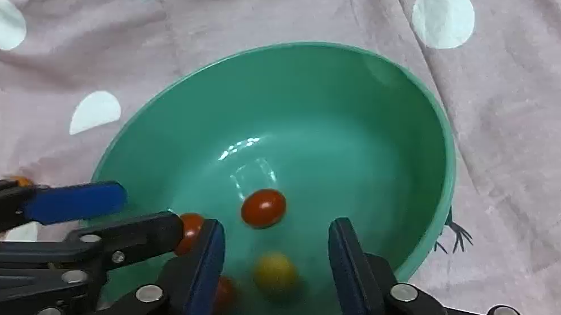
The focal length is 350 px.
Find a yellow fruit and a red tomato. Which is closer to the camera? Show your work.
Yellow fruit: at (276, 277), depth ≈ 18.8 cm
Red tomato: at (264, 208), depth ≈ 21.9 cm
Depths: 18.8 < 21.9
Answer: yellow fruit
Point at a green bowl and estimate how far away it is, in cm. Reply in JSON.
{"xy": [333, 126], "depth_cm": 26.2}
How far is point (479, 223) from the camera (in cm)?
20.7
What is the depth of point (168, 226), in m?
0.138
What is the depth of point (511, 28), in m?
0.260
